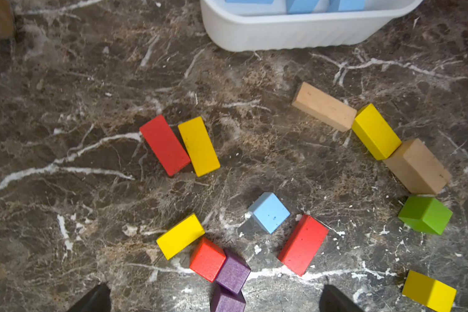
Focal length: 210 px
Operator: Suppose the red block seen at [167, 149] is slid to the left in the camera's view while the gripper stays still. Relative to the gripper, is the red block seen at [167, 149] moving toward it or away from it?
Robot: away from it
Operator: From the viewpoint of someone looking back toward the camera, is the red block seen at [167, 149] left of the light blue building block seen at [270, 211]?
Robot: no
